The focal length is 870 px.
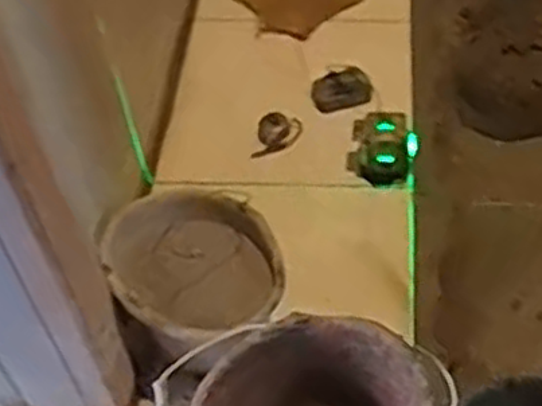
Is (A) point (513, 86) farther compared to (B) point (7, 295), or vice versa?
(A) point (513, 86)

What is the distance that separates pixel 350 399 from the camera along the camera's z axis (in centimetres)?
124.3

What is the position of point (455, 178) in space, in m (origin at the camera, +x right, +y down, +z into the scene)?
(0.362, -0.048, 1.690)

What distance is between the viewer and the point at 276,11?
198.9 cm

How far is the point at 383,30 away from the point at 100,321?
3.288 ft

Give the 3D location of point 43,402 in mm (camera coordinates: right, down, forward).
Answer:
(-320, 282, 1287)

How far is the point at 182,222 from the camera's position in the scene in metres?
1.368

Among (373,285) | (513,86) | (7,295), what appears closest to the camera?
(7,295)

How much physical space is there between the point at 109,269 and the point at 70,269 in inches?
7.52

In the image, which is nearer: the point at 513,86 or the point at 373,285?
the point at 373,285

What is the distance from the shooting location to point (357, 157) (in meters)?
1.686

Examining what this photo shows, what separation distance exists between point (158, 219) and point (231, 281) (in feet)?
0.499

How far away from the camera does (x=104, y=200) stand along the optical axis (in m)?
1.465

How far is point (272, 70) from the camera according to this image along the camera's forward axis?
1846 mm

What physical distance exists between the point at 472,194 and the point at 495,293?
0.736ft

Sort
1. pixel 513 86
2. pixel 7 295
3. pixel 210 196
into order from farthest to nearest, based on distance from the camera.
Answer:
pixel 513 86 → pixel 210 196 → pixel 7 295

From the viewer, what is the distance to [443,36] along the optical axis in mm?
1923

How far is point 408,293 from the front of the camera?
153.6cm

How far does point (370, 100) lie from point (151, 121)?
0.454m

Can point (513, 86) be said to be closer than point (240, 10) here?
Yes

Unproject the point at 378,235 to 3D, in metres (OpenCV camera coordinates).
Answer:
(0.200, 0.061, 1.619)

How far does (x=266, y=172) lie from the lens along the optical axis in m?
1.716
